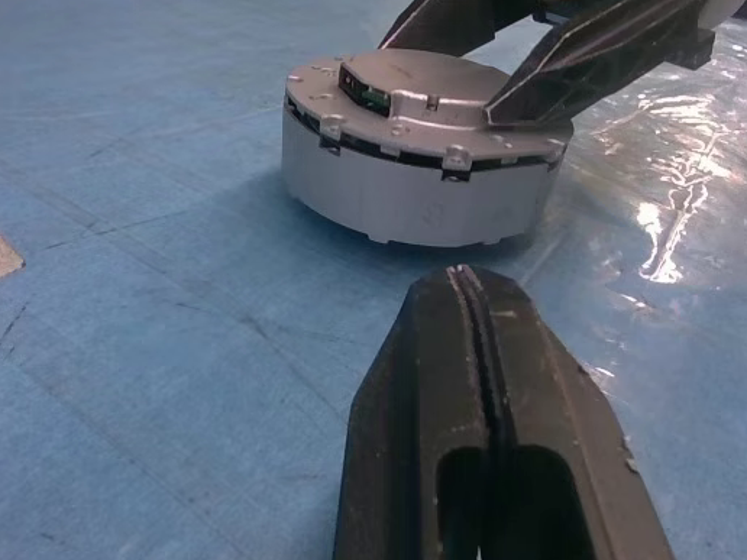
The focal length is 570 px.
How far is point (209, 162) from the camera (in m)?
0.207
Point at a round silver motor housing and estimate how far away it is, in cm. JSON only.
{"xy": [394, 155], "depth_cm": 14.8}
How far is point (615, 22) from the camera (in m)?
0.161
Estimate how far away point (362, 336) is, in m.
0.147
